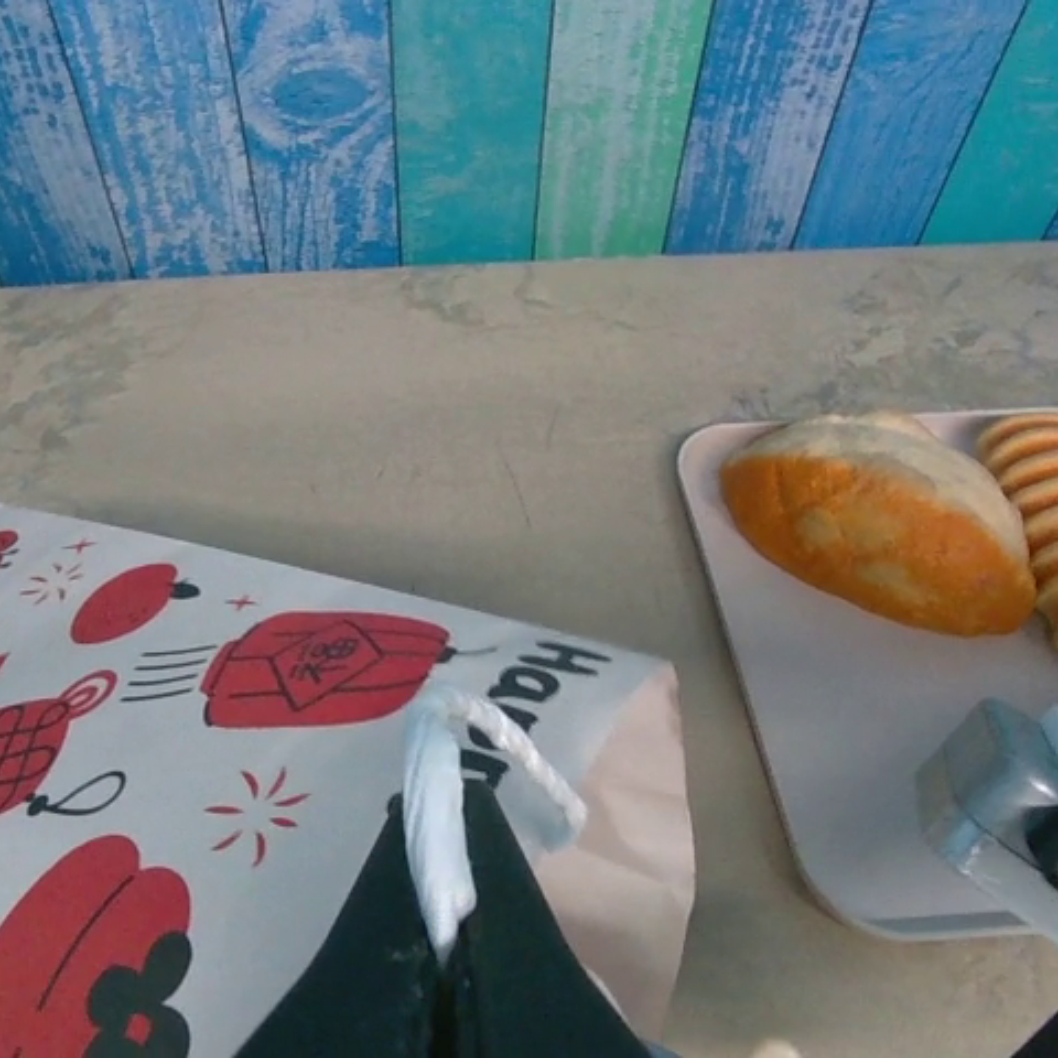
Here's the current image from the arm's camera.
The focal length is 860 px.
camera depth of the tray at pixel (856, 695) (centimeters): 39
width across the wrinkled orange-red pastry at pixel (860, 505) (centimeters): 9
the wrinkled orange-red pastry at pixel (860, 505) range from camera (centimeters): 39
